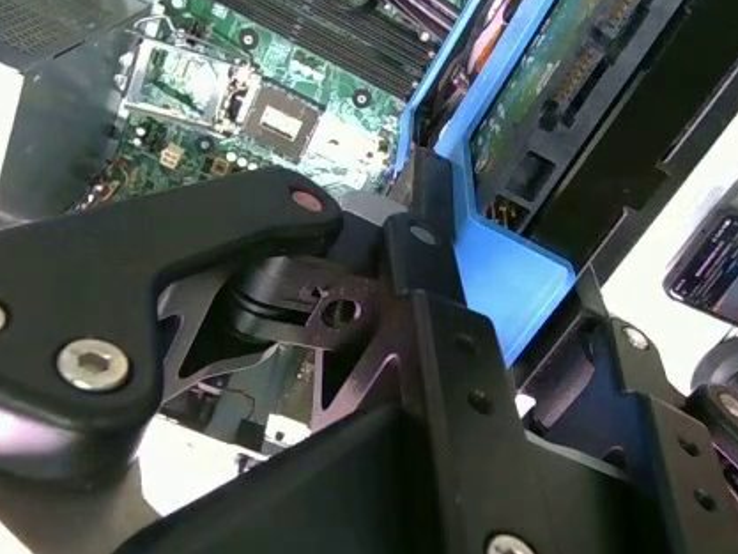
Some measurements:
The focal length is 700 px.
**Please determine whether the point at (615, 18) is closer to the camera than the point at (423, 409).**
no

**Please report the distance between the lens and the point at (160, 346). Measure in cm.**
approximately 8cm

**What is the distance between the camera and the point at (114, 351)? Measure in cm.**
approximately 7cm

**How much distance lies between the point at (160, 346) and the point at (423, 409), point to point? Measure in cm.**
approximately 3cm

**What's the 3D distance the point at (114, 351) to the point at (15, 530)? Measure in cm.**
approximately 2cm

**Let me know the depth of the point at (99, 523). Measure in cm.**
approximately 7cm

